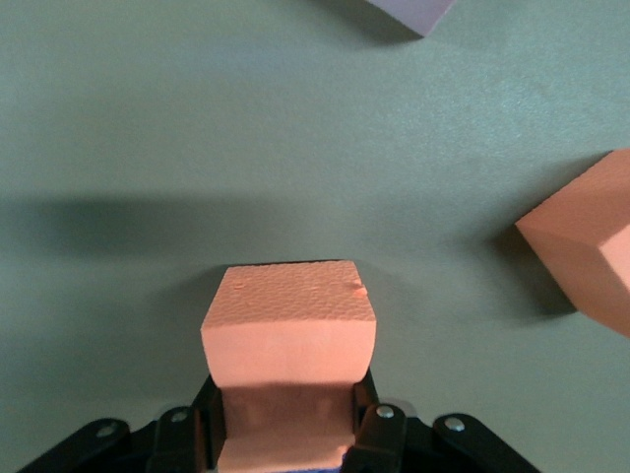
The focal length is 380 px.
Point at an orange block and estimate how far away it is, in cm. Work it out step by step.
Pixel: (289, 329)
Opposite edges: (211, 371), (369, 362)
Size in the image = √((369 - 211)² + (371 - 362)²) = 158 px
Physical size ≈ 5.4 cm
Distance from the camera = focal length · physical size / size in the image = 380 · 5.4 / 158 = 13.0 cm
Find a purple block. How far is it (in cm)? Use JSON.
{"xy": [418, 15], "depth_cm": 15.8}
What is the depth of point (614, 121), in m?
0.18
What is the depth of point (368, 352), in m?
0.13
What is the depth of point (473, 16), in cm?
17.3
